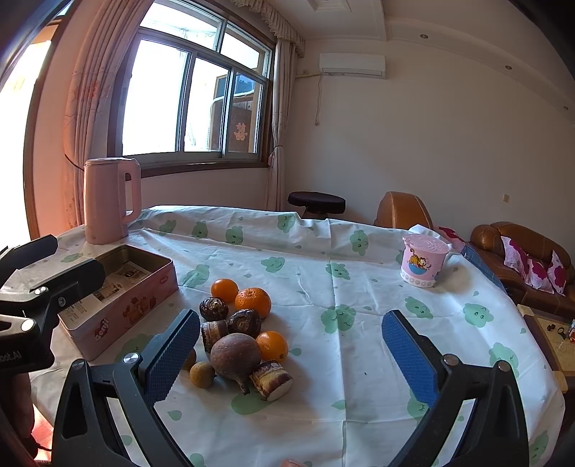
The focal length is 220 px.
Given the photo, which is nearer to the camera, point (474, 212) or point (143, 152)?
point (143, 152)

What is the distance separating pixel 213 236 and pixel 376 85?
2569mm

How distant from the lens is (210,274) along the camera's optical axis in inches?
14.18

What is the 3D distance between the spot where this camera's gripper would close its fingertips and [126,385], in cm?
10.0

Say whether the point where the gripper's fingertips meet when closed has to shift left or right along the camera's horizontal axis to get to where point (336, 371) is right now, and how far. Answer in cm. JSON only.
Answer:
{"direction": "right", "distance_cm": 4.8}

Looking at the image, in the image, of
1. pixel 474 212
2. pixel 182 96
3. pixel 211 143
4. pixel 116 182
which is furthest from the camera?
pixel 474 212

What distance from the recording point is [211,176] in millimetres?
1660

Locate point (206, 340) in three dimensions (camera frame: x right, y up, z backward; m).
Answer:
(-0.085, -0.094, -0.197)

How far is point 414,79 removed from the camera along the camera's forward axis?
65.15 inches

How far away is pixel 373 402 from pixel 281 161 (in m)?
2.470

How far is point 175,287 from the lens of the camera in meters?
0.306

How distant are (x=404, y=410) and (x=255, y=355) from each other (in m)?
0.158

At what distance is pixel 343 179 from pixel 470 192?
61.12 inches

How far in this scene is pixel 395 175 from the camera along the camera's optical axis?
7.072 ft

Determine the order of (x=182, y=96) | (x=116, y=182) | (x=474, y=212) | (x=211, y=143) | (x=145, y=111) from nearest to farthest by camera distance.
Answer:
(x=116, y=182)
(x=145, y=111)
(x=182, y=96)
(x=211, y=143)
(x=474, y=212)

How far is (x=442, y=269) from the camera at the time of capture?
385 millimetres

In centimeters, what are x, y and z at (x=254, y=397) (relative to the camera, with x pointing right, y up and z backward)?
(-3.2, -13.9, -16.8)

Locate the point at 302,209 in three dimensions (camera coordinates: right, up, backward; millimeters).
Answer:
(149, 445, -2542)

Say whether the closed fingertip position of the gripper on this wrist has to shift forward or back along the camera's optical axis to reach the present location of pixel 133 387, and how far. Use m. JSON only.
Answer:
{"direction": "back", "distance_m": 0.083}

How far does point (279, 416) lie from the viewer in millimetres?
151

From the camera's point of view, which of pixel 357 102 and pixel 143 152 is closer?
pixel 143 152

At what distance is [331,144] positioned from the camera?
91.69 inches

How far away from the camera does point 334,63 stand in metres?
1.854

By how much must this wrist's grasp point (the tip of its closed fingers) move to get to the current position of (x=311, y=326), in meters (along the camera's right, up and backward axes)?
(0.027, -0.064, -0.138)

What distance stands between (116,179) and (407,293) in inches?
27.19

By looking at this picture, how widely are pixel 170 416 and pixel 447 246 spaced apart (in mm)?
508

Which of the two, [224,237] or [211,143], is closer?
[224,237]
